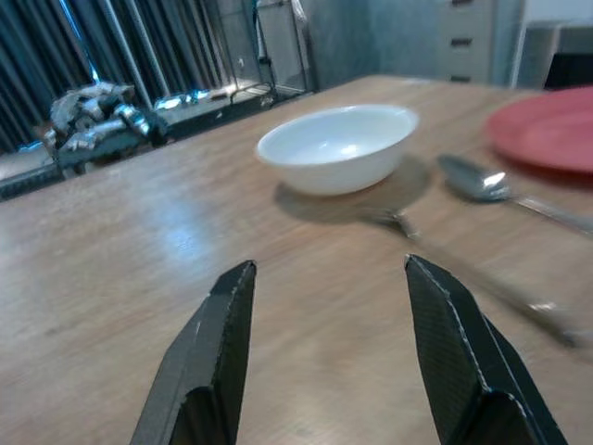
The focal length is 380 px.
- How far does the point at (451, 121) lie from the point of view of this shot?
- 436 millimeters
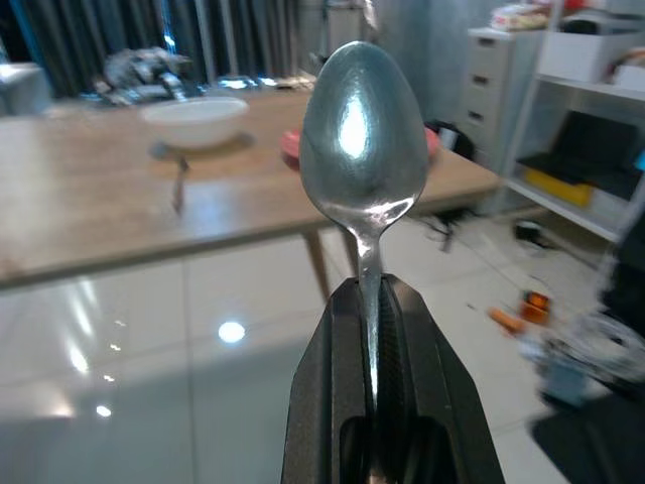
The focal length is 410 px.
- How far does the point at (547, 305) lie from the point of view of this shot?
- 1175 millimeters
